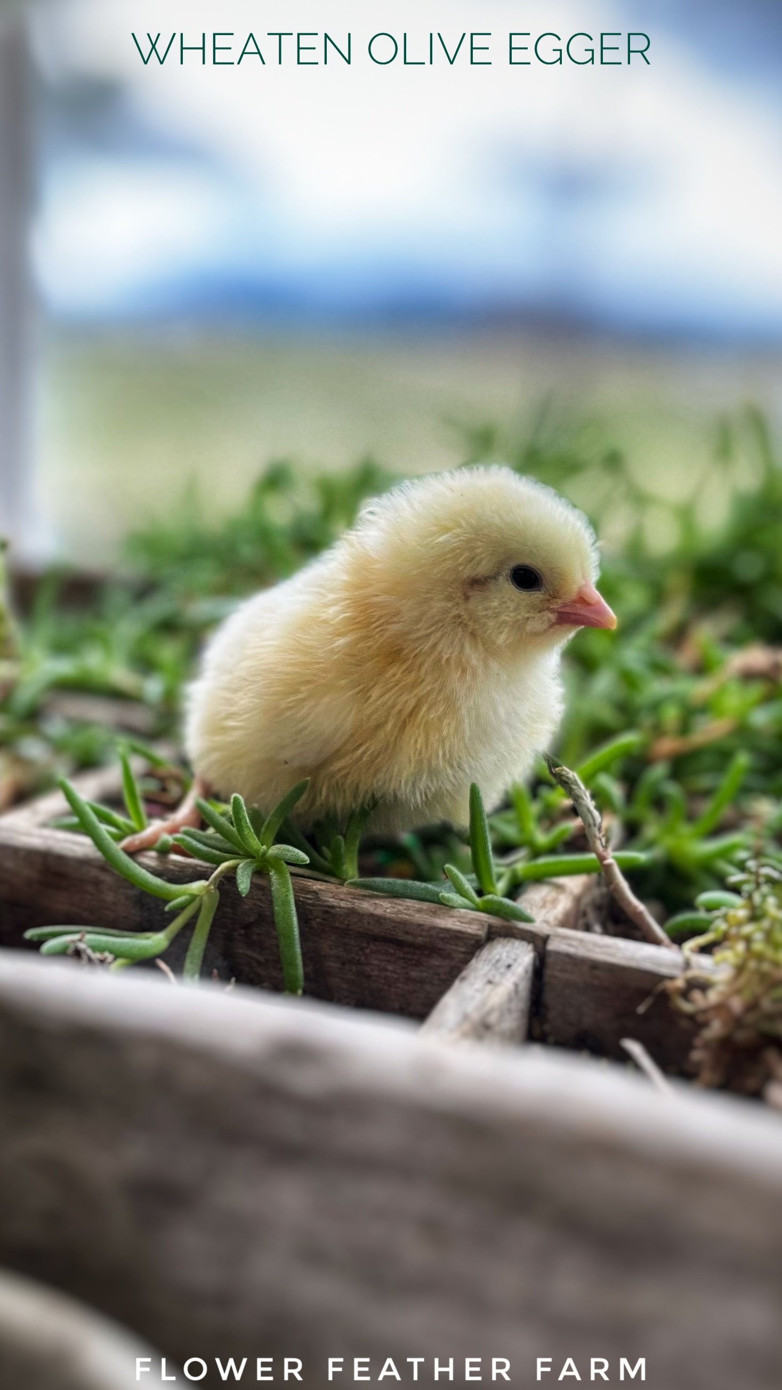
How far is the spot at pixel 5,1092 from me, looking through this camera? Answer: The camera is 20.6 centimeters from the spot at pixel 5,1092.
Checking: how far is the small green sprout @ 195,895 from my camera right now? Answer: About 25.7 centimeters from the camera.
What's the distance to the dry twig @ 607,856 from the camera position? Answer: Somewhere near 25.7 centimeters.
